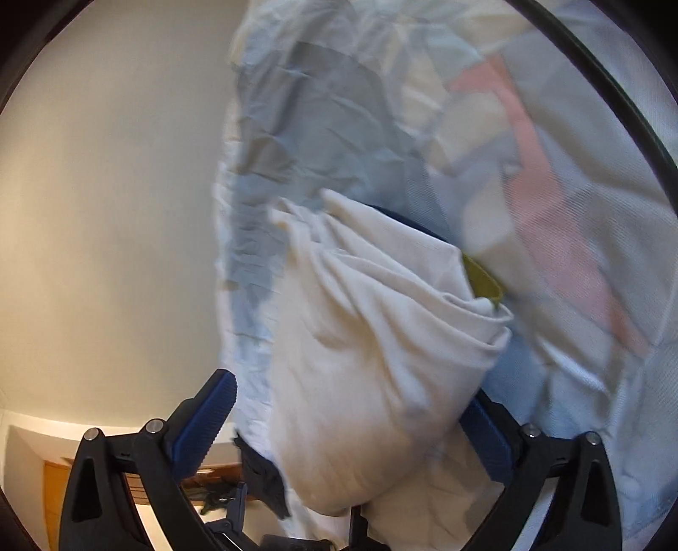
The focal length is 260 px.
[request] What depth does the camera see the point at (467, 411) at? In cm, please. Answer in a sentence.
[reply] The camera sees the point at (467, 411) at a depth of 8.4 cm.
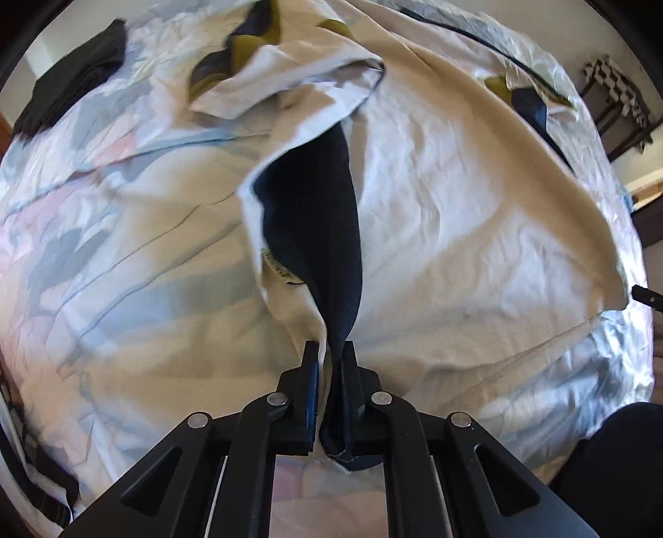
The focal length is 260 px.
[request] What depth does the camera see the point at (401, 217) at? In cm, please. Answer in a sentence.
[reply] The camera sees the point at (401, 217) at a depth of 17.7 cm.
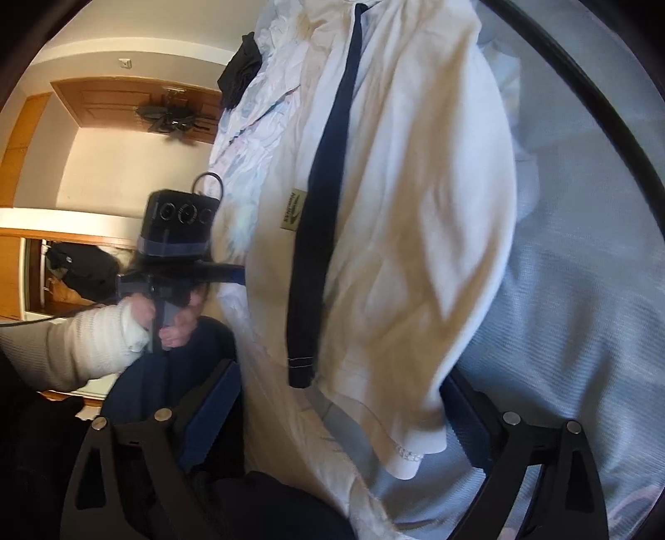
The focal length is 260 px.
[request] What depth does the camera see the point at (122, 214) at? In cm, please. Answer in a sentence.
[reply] The camera sees the point at (122, 214) at a depth of 166.4 cm.
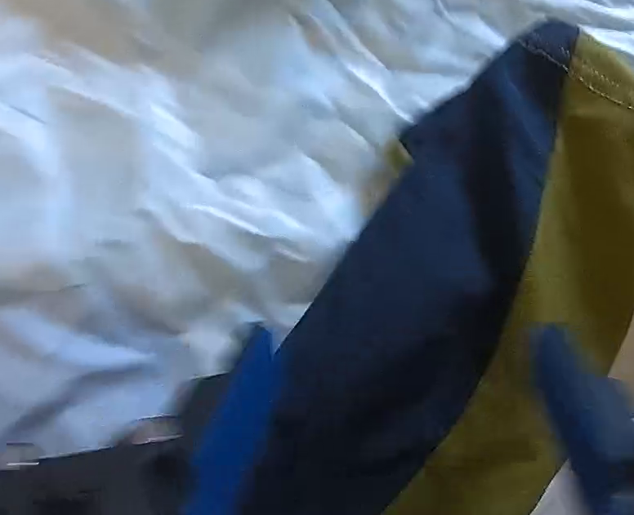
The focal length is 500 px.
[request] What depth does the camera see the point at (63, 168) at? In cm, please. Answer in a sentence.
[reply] The camera sees the point at (63, 168) at a depth of 14.8 cm.
